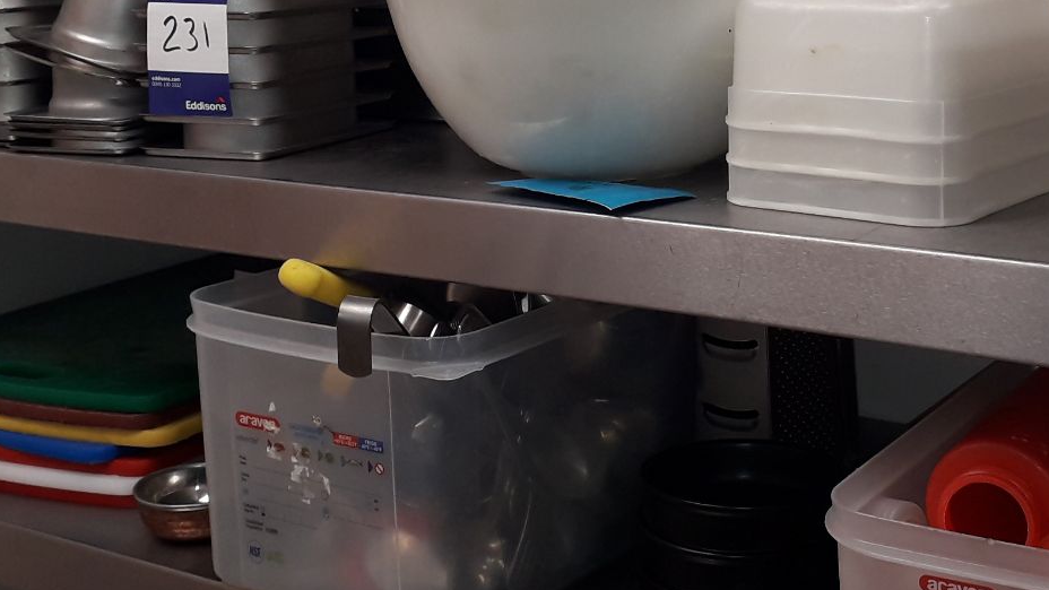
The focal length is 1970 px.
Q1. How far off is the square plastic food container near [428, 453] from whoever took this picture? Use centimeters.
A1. 149.5 cm

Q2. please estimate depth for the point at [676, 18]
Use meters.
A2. 1.432 m

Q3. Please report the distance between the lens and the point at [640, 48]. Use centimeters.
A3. 142.9 cm

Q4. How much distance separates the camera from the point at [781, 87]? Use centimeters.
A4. 134.7 cm

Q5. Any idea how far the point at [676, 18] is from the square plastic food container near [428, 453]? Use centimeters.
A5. 38.5 cm

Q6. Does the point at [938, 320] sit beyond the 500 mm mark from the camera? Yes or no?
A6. Yes

